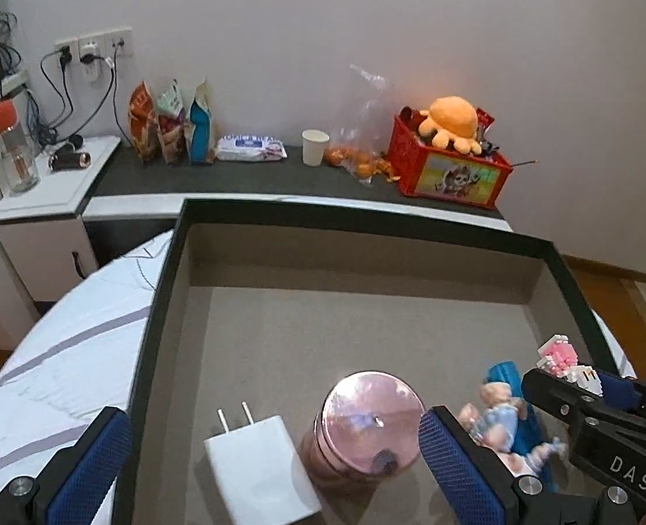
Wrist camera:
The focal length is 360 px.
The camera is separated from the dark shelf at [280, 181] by 91.9 cm.
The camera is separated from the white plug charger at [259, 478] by 13.0 cm.
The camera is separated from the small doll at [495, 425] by 14.7 cm.
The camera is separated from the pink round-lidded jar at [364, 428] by 12.6 cm.
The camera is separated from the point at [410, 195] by 98.9 cm.
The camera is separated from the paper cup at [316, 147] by 97.5 cm.
